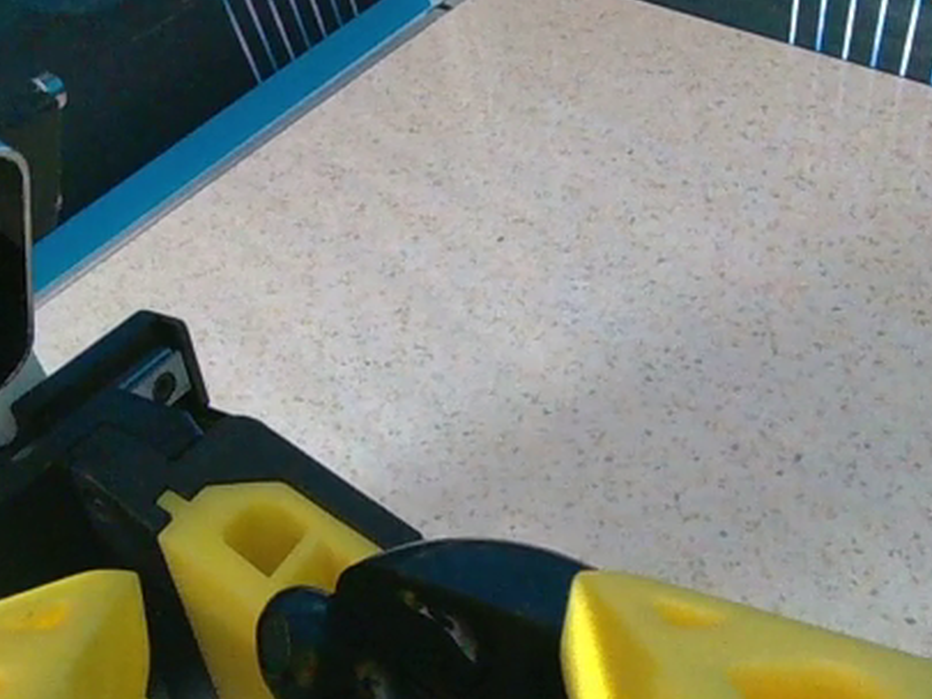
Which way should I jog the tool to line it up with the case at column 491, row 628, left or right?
Right
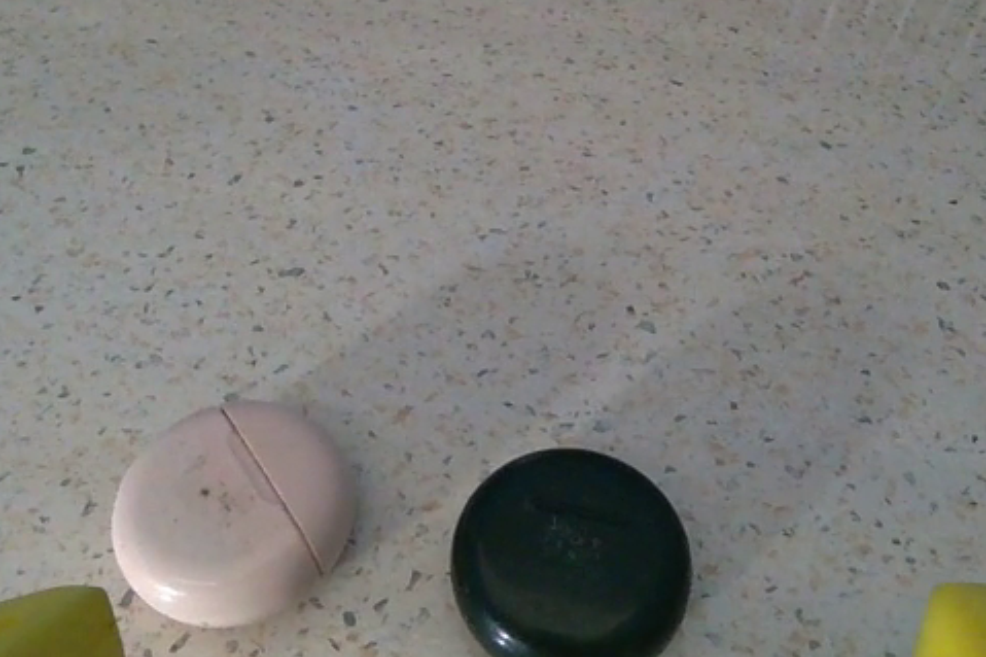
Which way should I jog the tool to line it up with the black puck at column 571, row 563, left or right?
Right
